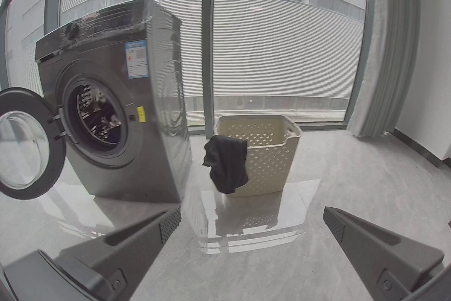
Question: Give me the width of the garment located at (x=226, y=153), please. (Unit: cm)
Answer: 15.8 cm

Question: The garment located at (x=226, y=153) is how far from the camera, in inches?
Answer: 22.6 in

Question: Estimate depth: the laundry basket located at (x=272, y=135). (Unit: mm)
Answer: 892 mm

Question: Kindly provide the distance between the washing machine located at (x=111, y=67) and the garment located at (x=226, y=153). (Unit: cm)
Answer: 49.5 cm

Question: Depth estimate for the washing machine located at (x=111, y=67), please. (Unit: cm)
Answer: 36.6 cm

